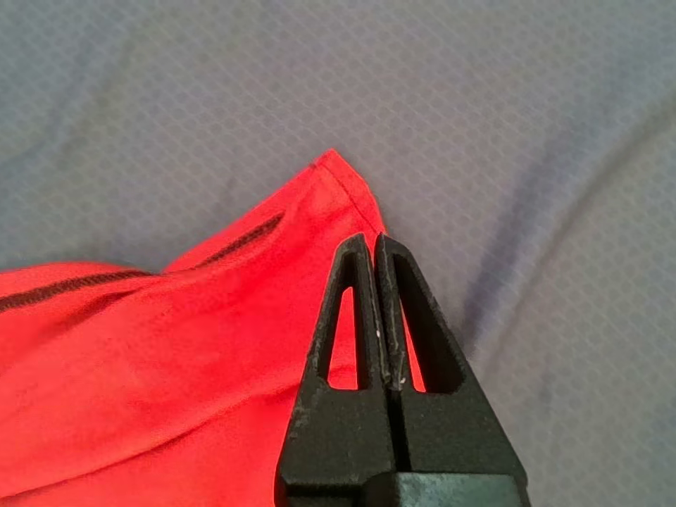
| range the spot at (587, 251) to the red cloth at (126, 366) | 22.4 centimetres |
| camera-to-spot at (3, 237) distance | 22.5 centimetres |
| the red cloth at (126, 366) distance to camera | 18.6 centimetres |
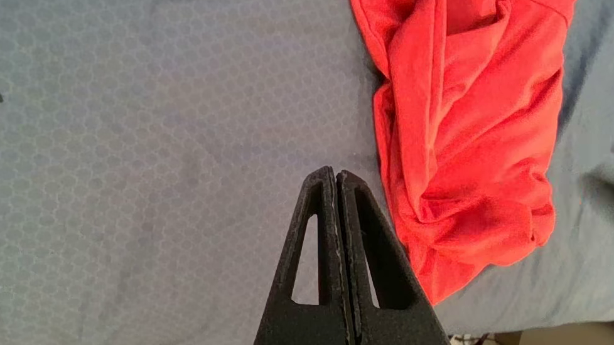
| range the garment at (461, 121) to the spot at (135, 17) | 23.0 centimetres |
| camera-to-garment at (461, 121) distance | 31.1 centimetres |
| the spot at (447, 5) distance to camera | 29.9 centimetres |
